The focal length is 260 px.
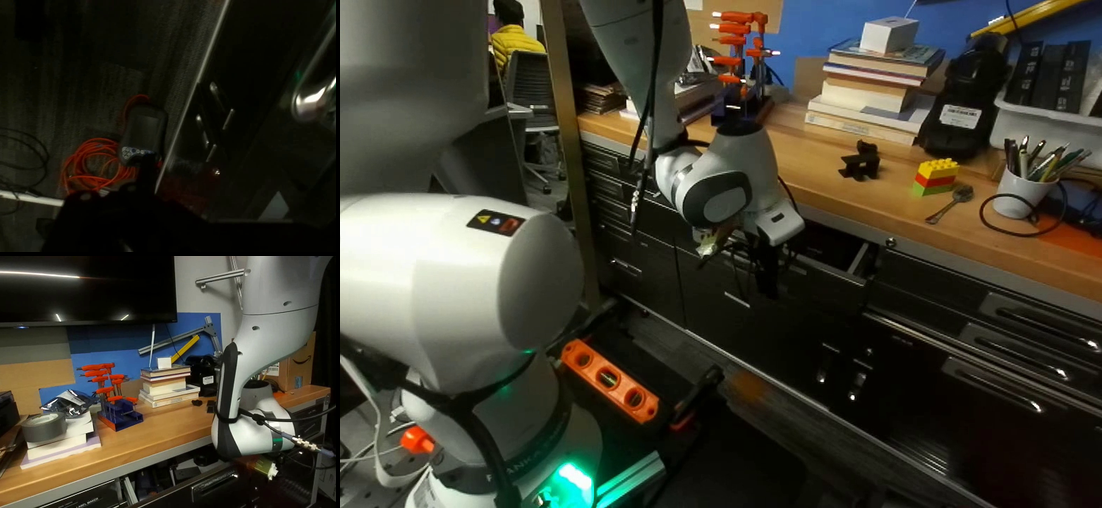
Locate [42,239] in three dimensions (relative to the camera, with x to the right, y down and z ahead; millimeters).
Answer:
(-693, 631, 1449)

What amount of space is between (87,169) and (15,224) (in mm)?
558

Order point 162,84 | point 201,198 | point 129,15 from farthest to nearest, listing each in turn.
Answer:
point 162,84, point 129,15, point 201,198

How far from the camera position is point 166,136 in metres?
1.140

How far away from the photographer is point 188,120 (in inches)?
33.33

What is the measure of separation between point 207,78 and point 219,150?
0.289 metres

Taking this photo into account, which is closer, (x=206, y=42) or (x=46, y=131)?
(x=206, y=42)

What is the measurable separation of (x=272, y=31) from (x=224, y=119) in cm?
19.5

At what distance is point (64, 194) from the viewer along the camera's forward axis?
1.296 meters

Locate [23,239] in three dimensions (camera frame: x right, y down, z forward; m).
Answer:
(-0.798, 0.623, 1.441)

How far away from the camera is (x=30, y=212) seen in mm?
1332

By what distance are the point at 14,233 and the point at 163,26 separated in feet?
4.374

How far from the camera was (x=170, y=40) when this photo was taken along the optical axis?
0.936 metres

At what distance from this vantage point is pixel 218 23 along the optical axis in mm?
757

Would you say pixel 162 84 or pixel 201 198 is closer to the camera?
pixel 201 198

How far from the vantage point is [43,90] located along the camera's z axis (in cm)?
100.5

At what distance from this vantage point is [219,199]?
485mm

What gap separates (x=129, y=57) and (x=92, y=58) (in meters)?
0.132

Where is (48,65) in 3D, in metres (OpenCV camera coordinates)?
(-0.435, -0.222, 0.954)

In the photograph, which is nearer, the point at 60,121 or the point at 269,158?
the point at 269,158

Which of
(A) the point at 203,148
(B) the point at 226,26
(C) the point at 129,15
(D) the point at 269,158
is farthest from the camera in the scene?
(C) the point at 129,15

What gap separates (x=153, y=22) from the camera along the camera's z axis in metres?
0.899

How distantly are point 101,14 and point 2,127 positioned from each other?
63.1 centimetres
